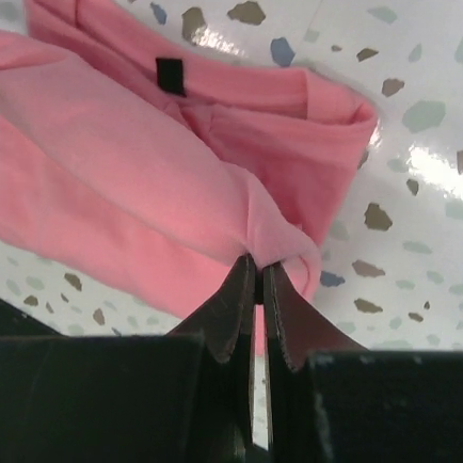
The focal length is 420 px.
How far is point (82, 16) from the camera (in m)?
0.230
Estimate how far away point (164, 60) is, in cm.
22.9
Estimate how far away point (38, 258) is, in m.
0.356
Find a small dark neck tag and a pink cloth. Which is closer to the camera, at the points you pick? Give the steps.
Small dark neck tag: at (168, 67), depth ≈ 23.1 cm
Pink cloth: at (142, 186), depth ≈ 16.5 cm
Compare the depths: 16.5 < 23.1
Closer: pink cloth
